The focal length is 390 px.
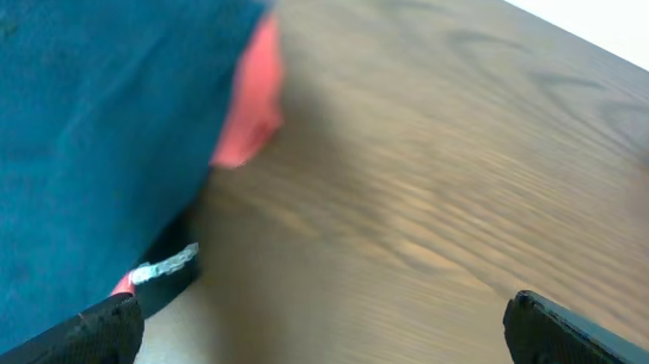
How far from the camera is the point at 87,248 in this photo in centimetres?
20.7

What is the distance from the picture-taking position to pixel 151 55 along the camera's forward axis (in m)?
0.251

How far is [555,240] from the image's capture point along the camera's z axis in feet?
1.185

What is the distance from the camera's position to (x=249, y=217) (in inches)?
11.08

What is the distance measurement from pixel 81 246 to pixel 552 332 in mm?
217

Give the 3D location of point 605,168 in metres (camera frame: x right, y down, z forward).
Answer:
(0.303, -0.014, 0.414)

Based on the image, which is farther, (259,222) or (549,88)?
(549,88)

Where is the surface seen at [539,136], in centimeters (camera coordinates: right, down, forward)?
(22.3, -4.7, 39.9)

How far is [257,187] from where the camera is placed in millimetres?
290

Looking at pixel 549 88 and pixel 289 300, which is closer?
pixel 289 300

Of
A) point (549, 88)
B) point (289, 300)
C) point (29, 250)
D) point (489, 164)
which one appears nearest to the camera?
point (29, 250)

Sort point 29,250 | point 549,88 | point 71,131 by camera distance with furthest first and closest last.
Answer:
point 549,88 > point 71,131 > point 29,250

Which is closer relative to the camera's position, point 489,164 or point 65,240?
point 65,240

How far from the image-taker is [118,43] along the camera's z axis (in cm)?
24.8

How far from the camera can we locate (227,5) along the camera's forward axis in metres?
0.282

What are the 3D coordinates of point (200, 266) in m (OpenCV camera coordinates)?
(-0.083, 0.057, 0.261)

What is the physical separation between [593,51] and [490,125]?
0.723ft

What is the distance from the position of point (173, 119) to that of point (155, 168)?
34 mm

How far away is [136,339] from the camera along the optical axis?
9.5 centimetres

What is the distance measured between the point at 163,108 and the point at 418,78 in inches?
9.43

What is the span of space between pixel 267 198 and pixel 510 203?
0.745 ft

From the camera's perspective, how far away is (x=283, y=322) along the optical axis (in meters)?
0.266
